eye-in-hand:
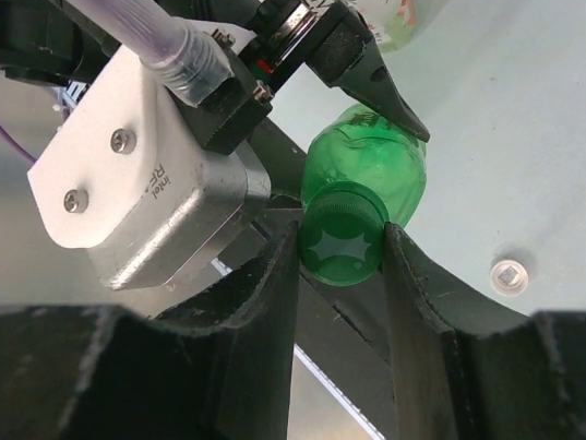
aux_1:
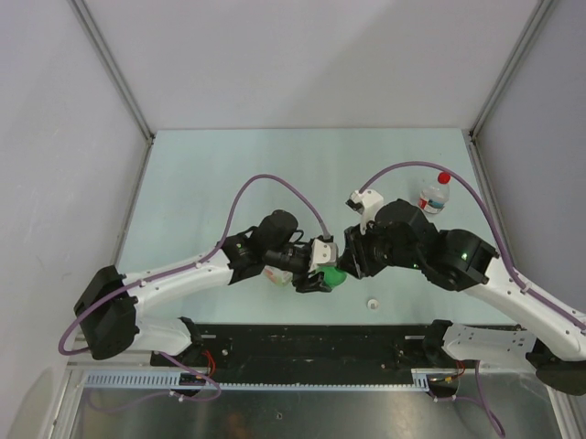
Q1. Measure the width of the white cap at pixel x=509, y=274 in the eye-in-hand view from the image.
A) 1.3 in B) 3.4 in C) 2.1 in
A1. A

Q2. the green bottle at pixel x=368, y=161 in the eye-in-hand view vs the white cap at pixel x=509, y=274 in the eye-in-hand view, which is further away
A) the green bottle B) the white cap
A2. B

